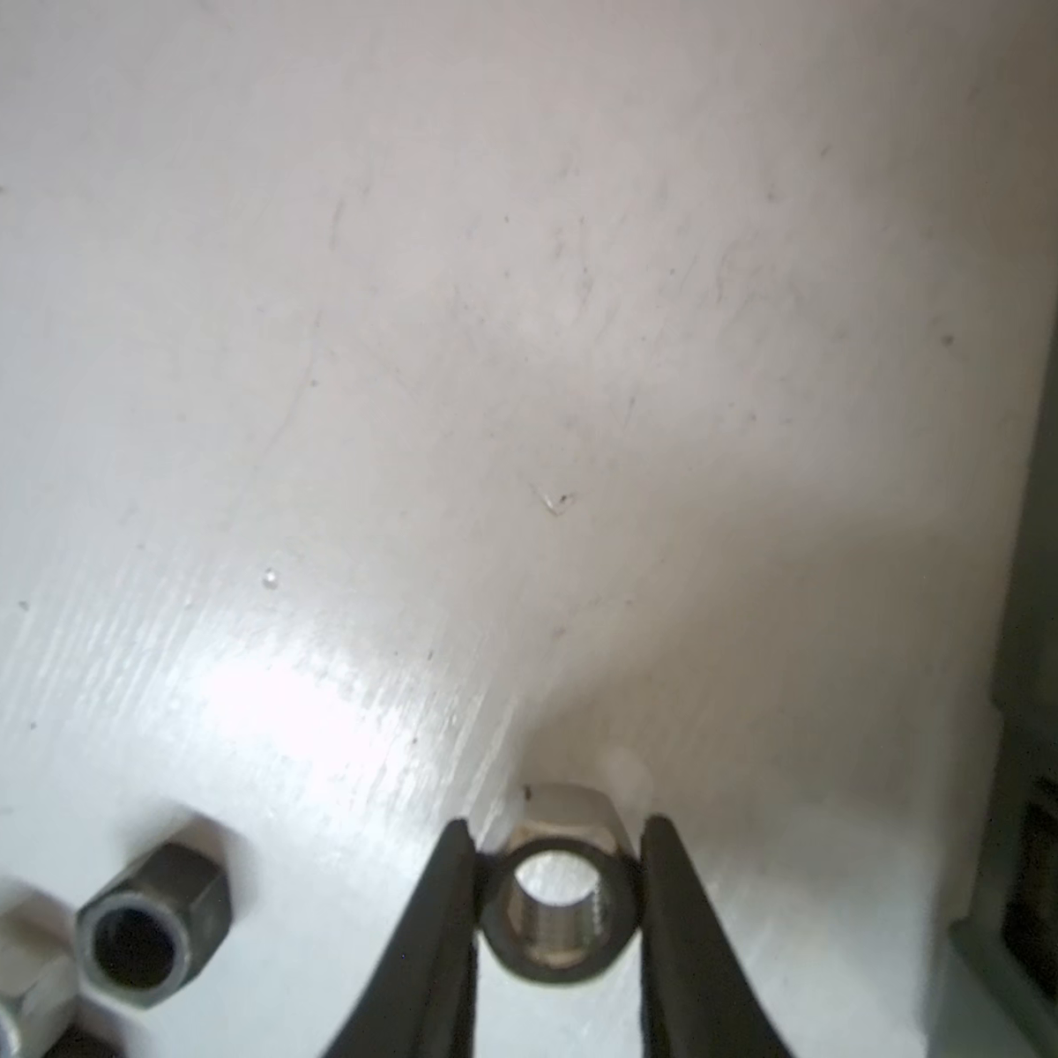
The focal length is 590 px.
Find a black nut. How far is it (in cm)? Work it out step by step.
Pixel: (153, 927)
Endpoints: (117, 878), (197, 975)
Size in the image = sqrt((197 - 117)^2 + (975 - 878)^2) = 126 px
Real size: about 2.1 cm
Distance from the camera = focal length * real size / size in the image = 590 * 2.1 / 126 = 9.8 cm
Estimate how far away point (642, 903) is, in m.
0.082
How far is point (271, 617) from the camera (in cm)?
10.5
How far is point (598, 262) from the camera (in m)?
0.098
